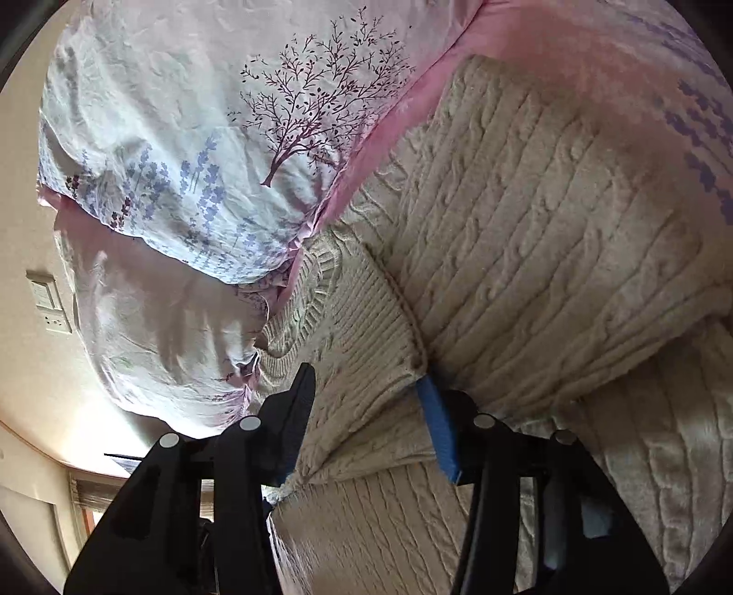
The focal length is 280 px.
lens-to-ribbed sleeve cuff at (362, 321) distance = 16 centimeters
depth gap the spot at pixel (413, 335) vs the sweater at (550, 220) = 5 centimeters
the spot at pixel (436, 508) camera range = 10 centimeters
